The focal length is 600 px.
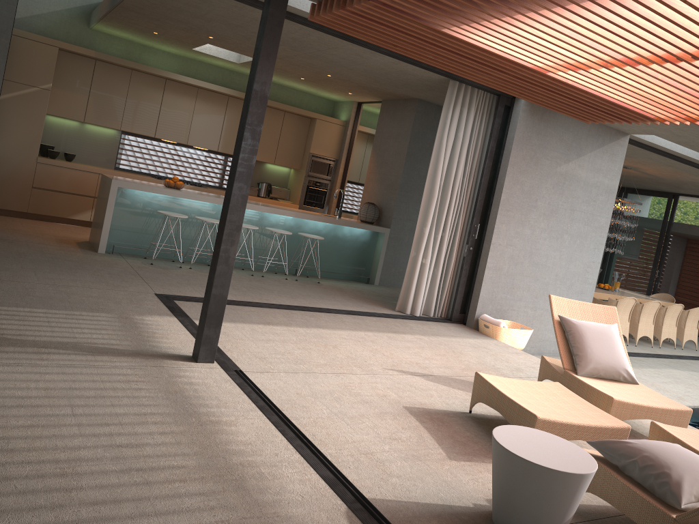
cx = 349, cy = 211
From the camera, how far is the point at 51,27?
897 cm

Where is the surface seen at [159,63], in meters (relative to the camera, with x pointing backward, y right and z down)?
(-9.81, -3.09, -2.40)

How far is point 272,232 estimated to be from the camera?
818 centimetres

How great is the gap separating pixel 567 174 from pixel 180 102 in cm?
598

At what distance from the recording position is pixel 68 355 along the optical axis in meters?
3.71

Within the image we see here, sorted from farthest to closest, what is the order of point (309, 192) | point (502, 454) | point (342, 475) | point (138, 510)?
point (309, 192) > point (342, 475) > point (502, 454) > point (138, 510)

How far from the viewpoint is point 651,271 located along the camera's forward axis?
49.5ft

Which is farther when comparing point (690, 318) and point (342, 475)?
point (690, 318)

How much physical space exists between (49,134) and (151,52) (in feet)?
6.68

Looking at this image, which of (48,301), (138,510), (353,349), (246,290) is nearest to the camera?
(138,510)

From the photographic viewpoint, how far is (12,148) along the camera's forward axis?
8389mm

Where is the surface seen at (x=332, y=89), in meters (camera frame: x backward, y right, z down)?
(-10.09, -0.29, -2.05)

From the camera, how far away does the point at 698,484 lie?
2720 mm

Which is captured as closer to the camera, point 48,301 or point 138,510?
point 138,510

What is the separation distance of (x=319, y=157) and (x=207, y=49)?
8.99 feet

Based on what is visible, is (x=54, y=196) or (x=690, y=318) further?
(x=690, y=318)

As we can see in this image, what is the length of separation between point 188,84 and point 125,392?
713 cm

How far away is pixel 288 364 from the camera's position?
14.9 feet

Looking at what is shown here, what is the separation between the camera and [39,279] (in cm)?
540

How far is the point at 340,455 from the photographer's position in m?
3.17

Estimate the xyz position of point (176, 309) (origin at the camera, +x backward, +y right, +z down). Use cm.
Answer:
(-535, -153, 87)

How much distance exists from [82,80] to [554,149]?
6.80m

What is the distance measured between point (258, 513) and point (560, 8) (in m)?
3.42
